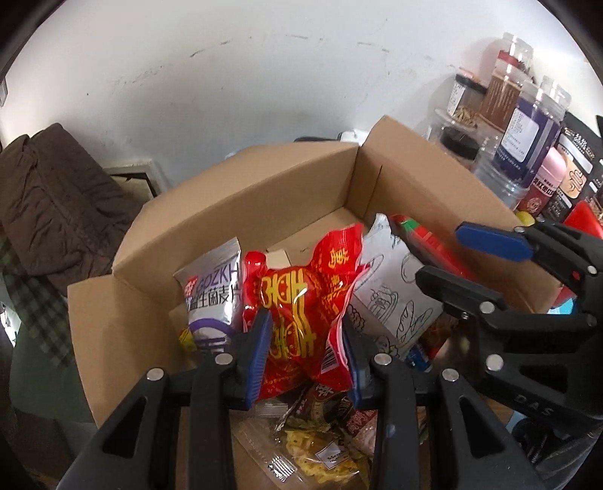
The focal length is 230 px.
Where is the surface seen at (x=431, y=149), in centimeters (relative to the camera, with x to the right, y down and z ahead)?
(10.1, -8.2, 14.4)

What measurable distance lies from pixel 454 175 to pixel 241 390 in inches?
7.31

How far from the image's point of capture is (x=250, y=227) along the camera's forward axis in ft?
0.624

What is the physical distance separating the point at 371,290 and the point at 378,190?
116 mm

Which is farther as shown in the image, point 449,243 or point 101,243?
point 101,243

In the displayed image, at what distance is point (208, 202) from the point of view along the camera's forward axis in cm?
15.5

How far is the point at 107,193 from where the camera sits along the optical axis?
448 millimetres

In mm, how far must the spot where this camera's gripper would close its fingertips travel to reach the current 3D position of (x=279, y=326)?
14

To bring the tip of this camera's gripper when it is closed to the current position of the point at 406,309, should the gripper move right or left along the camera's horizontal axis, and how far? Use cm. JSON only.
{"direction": "right", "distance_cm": 6.4}

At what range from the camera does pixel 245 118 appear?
402 millimetres

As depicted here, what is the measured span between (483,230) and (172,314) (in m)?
0.263

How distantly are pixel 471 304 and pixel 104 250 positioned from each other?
0.678 meters

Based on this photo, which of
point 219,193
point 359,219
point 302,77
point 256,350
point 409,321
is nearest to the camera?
point 256,350

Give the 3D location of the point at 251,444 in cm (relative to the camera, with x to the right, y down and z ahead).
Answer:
(-3.9, 14.9, 13.3)

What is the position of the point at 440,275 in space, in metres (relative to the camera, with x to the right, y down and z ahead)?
(0.072, 0.011, 0.103)

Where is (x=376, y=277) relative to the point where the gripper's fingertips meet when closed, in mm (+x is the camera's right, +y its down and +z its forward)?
(46, -21, 4)

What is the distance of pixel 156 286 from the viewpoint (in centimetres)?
16.0

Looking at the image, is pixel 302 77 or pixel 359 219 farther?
pixel 302 77

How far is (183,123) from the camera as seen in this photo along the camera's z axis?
425 millimetres

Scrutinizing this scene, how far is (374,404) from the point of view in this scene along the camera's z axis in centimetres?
6.5

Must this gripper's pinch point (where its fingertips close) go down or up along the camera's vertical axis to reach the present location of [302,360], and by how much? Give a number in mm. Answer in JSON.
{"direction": "down", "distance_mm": 21}

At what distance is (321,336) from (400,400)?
6.4cm

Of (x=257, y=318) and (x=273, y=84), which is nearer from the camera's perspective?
(x=257, y=318)

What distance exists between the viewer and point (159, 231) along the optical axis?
13.9cm

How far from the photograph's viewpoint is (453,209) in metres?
0.150

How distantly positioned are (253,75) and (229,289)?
1.291 ft

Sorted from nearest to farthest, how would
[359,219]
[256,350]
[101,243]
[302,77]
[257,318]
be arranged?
[256,350]
[257,318]
[359,219]
[302,77]
[101,243]
